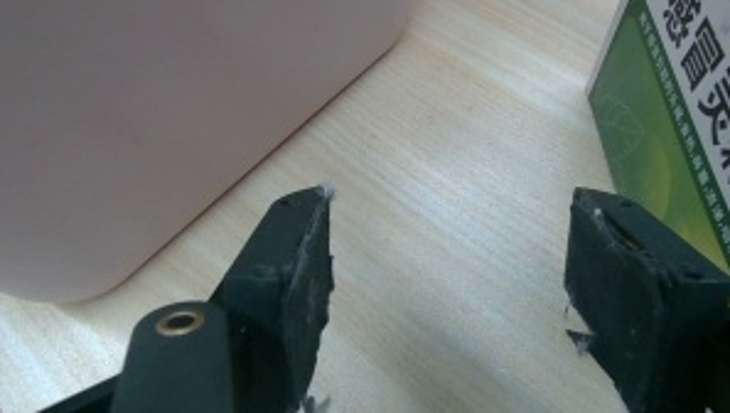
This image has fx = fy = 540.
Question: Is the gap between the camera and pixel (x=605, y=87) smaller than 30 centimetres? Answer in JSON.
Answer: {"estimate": true}

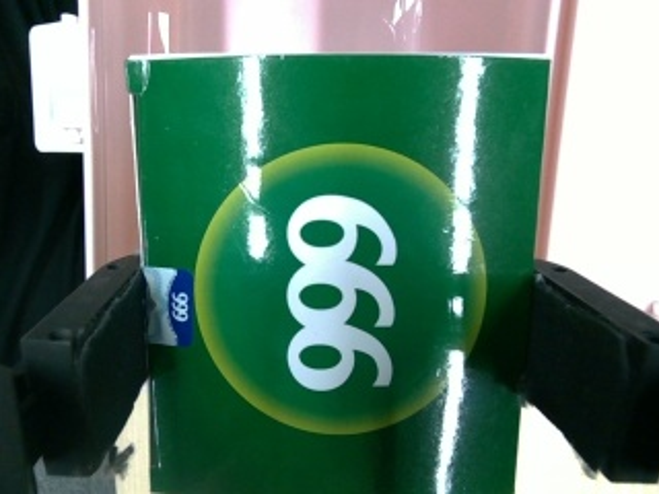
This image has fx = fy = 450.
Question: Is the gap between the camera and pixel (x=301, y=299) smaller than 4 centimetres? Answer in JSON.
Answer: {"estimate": false}

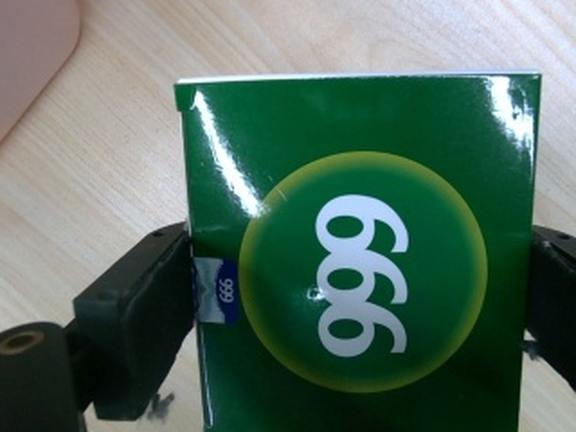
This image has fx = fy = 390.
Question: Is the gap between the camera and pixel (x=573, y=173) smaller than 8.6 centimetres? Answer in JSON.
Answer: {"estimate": false}

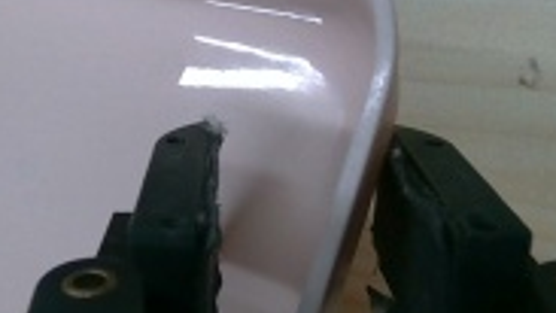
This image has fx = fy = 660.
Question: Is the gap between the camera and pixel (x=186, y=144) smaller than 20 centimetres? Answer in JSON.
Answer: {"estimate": true}

